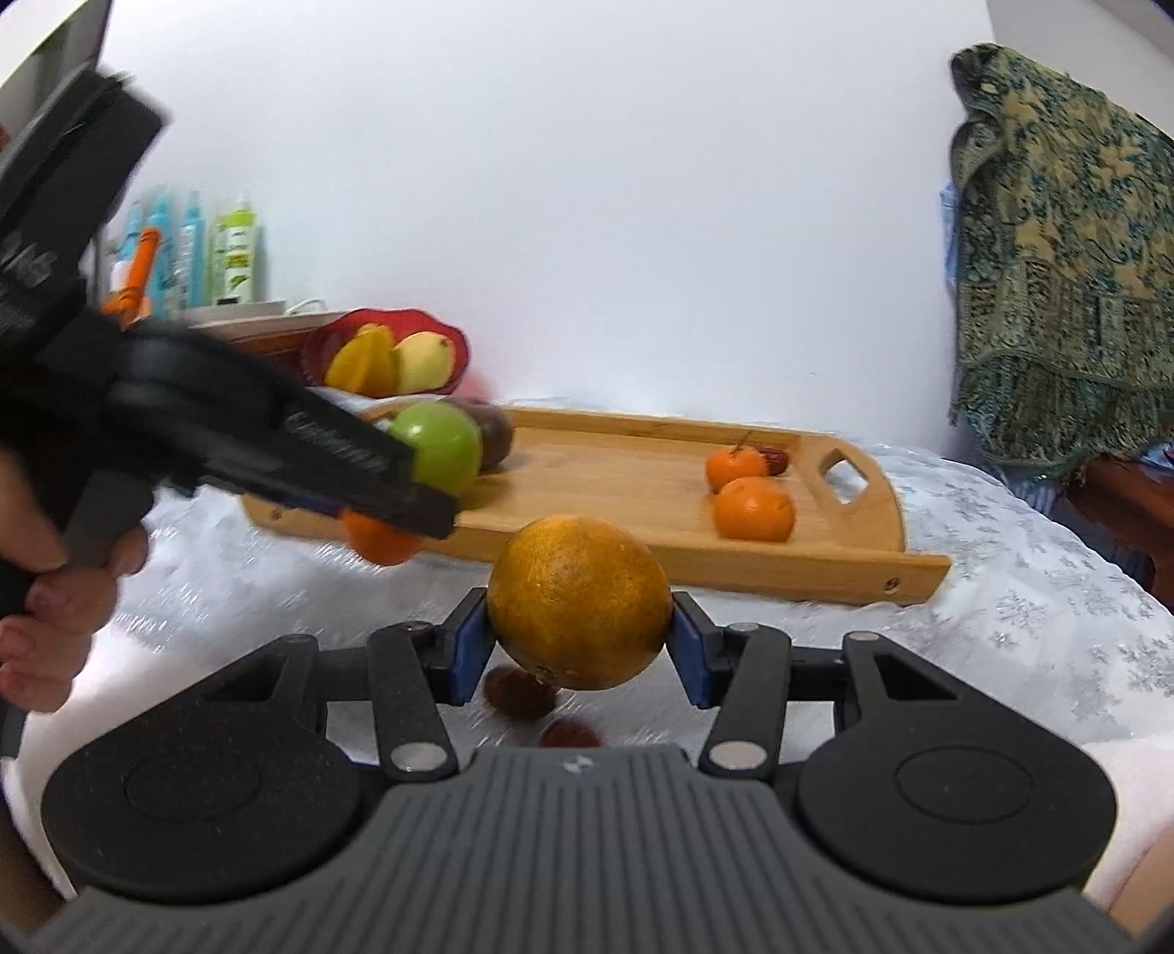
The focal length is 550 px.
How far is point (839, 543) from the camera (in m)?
0.275
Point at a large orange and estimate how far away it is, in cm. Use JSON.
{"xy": [580, 601], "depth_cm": 11.4}
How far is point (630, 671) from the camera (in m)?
0.120
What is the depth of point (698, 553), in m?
0.232
